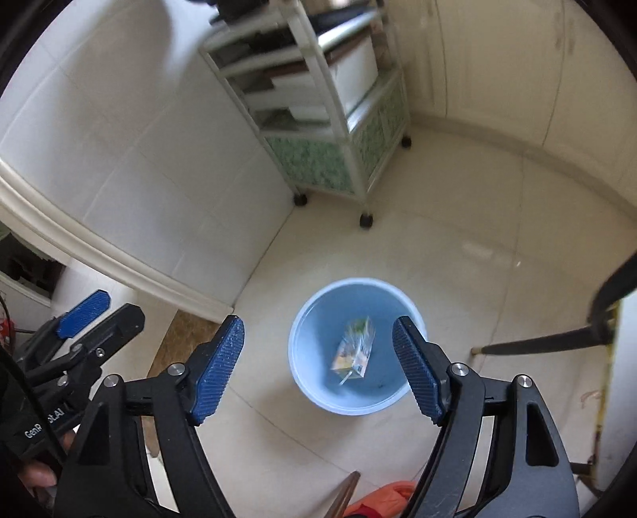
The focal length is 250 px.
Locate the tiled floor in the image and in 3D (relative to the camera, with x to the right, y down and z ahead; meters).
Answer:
(458, 247), at (0.458, -0.031, 0.696)

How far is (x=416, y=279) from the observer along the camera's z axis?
70.9cm

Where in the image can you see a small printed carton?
(353, 347)

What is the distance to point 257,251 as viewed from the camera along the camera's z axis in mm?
900

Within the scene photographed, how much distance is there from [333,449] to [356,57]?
3.453 ft

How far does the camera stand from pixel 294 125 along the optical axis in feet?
1.993

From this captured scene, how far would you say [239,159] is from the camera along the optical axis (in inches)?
26.22

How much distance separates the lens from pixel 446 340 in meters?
0.603

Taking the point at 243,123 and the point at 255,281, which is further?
the point at 255,281

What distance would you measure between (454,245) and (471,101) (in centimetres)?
56.0

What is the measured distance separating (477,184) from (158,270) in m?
1.081

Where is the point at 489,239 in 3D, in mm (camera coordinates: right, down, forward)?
(570, -59, 663)

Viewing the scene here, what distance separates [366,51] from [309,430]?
1080 millimetres

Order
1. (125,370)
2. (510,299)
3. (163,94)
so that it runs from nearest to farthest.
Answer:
(163,94)
(510,299)
(125,370)

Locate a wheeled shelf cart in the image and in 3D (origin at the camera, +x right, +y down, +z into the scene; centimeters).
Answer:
(335, 132), at (4.9, -30.0, 54.2)

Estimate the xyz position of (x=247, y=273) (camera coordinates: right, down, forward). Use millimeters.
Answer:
(-247, 59, 891)

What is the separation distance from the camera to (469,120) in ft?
2.416

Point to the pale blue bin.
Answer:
(307,359)

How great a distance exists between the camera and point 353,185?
71.7 cm

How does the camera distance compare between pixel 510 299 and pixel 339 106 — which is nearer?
pixel 339 106

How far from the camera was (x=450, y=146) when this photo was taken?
2.801ft
